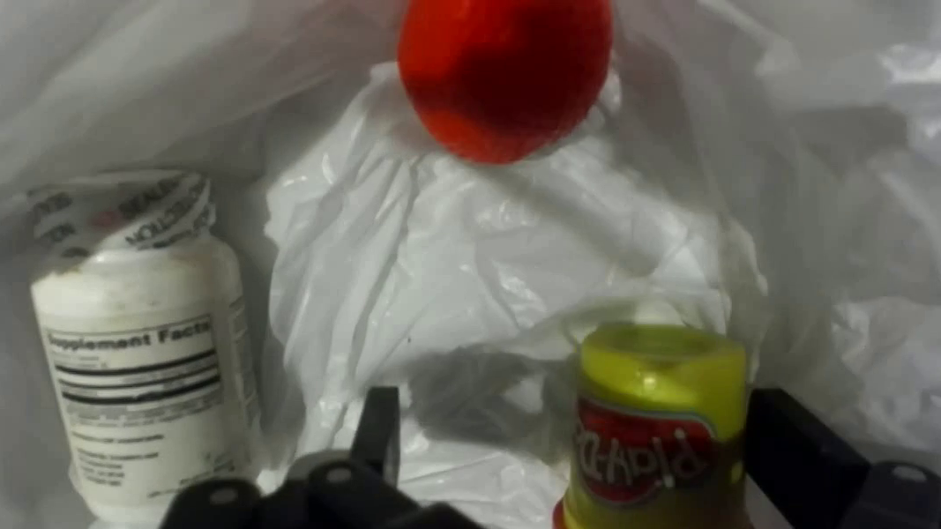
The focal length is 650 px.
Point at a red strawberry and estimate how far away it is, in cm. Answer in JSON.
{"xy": [503, 58], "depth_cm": 12.0}
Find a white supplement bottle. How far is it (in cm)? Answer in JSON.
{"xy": [138, 285], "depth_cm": 14.1}
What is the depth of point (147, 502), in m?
0.15
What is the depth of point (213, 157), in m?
0.16
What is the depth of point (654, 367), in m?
0.14
